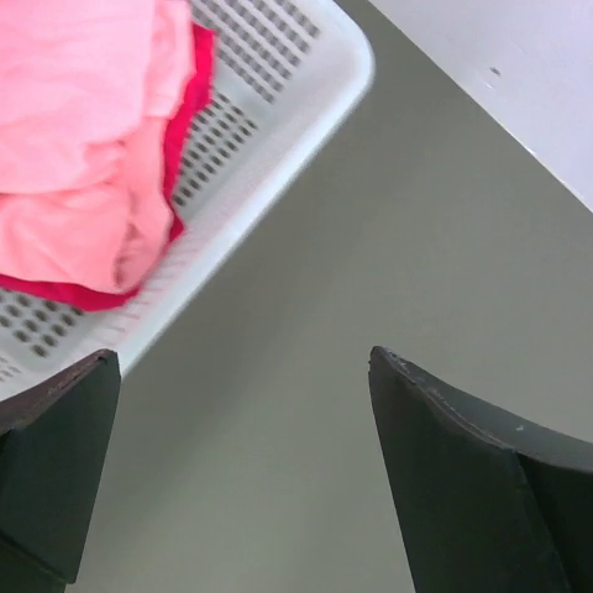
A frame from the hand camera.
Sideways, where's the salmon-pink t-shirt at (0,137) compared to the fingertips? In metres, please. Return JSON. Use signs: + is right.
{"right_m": -0.152}

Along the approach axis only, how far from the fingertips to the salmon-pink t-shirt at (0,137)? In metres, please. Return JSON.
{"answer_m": 0.185}

